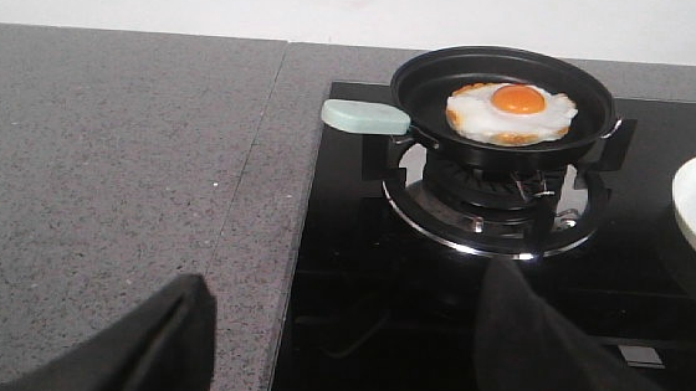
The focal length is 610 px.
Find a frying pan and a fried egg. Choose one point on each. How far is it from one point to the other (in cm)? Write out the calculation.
Frying pan: pixel (424, 82), depth: about 50.2 cm
Fried egg: pixel (490, 113), depth: about 45.5 cm
Difference across the image: about 5.4 cm
Depth difference = 50.2 - 45.5 = 4.7 cm
Straight-line distance = sqrt(difference across the image^2 + depth difference^2) = sqrt(5.4^2 + 4.7^2) = 7.2 cm
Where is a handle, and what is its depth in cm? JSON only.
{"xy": [347, 116], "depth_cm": 36.3}
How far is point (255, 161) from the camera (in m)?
0.530
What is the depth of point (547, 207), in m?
0.458
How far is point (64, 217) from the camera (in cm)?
46.3
